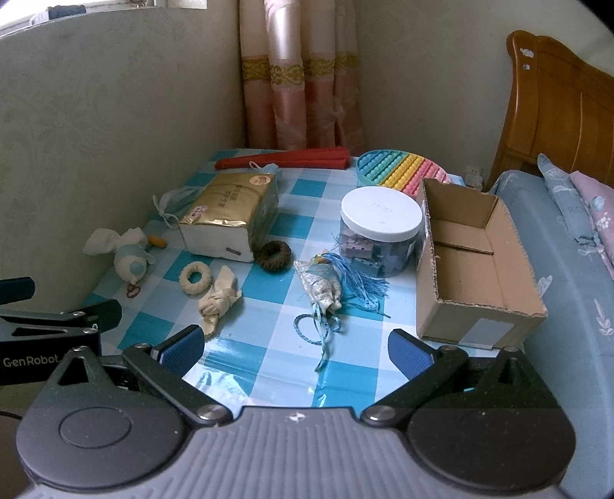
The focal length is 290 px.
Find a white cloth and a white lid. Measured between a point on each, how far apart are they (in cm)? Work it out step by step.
White cloth: pixel (216, 302), depth ≈ 27.8 cm
White lid: pixel (380, 213), depth ≈ 30.5 cm
Gap in the image plane ≈ 19.7 cm
Depth gap = 30.5 − 27.8 = 2.7 cm
Total distance = √(gap in the image plane² + depth gap²) = √(19.7² + 2.7²) = 19.9 cm
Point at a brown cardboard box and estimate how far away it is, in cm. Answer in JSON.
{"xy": [478, 297], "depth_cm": 29.7}
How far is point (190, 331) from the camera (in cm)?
12.3
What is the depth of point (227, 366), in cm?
25.1
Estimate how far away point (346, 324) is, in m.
0.283
